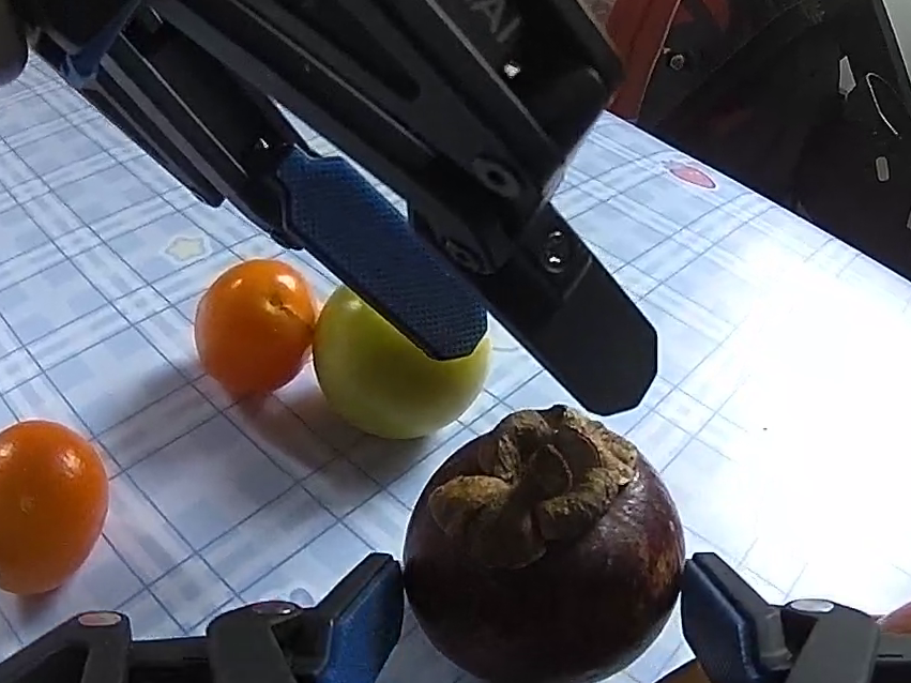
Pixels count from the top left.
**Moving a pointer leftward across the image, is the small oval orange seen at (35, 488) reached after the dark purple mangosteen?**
yes

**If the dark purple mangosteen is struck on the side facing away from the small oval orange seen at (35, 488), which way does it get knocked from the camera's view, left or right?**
left

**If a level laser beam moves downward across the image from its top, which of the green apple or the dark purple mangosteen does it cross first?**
the green apple

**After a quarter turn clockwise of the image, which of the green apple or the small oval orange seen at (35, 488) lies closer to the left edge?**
the small oval orange

